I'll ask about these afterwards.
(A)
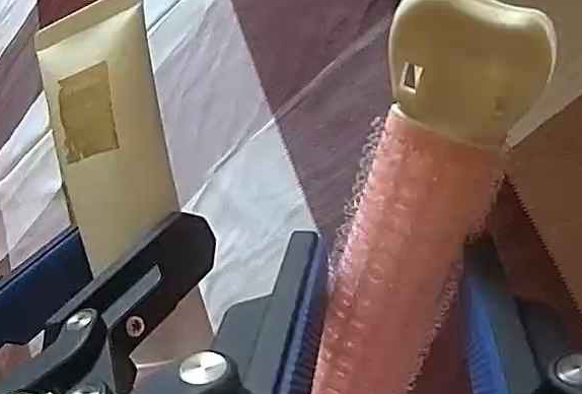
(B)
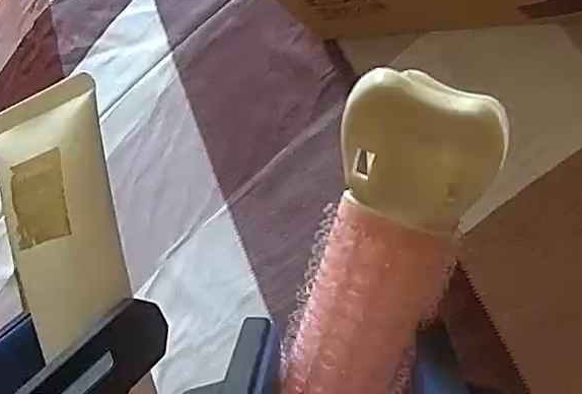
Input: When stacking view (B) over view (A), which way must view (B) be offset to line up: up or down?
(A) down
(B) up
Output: (B) up
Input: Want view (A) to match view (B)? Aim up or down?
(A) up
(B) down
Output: (A) up
